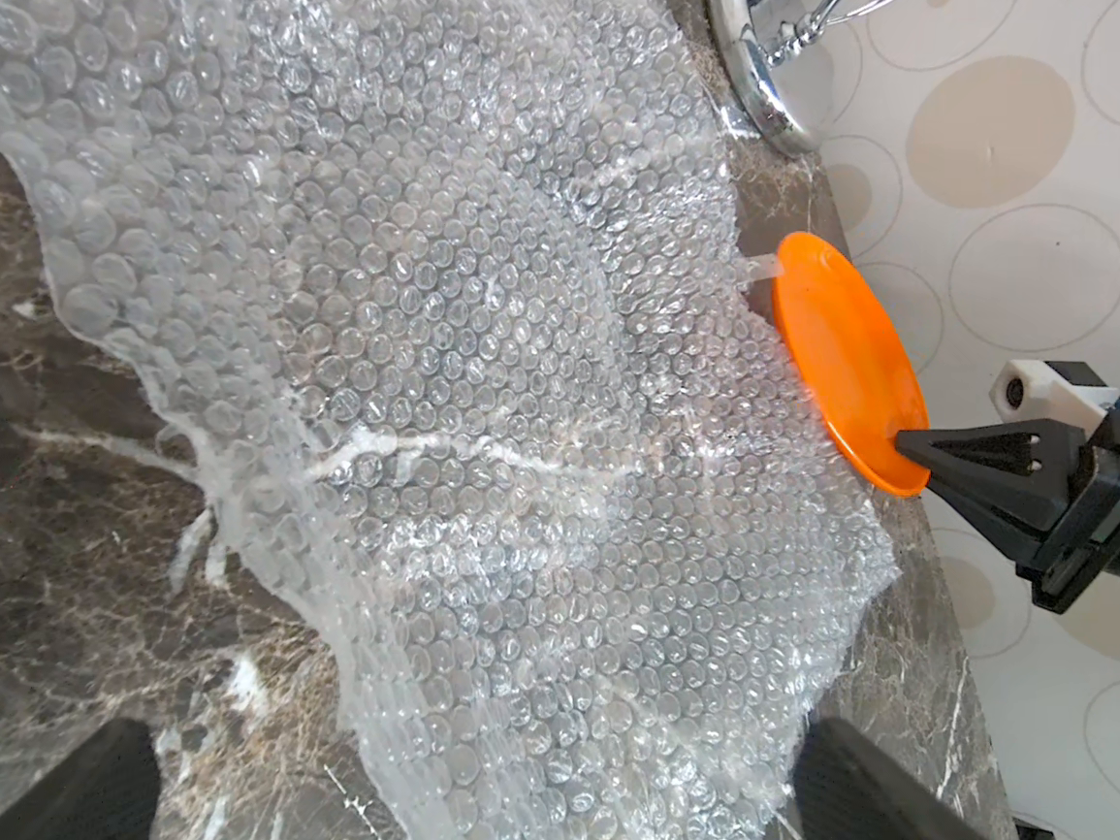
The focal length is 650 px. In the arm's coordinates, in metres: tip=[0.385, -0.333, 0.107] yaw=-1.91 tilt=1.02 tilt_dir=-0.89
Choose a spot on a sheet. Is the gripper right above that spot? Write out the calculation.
Sheet: at (406, 310)
Spot straight below the gripper: (233, 709)
Offset right in the image ≈ 0.045 m
Offset up in the image ≈ 0.113 m
Image right, in the arm's axes = (cos(yaw), sin(yaw)) = (cos(-1.91), sin(-1.91)) = (-0.333, -0.943)
Image up, in the arm's axes = (-sin(yaw), cos(yaw)) = (0.943, -0.333)
Move = offset right × image right + offset up × image up = 0.045 × (-0.333, -0.943) + 0.113 × (0.943, -0.333) = (0.092, -0.080) m
Target = tip + move = (0.385, -0.333) + (0.092, -0.080) = (0.477, -0.413) m
Length of the move = √(0.092² + (-0.080)²) = 0.122 m
Lined up (within 0.02 m)? 0.122 ≥ 0.02, so no
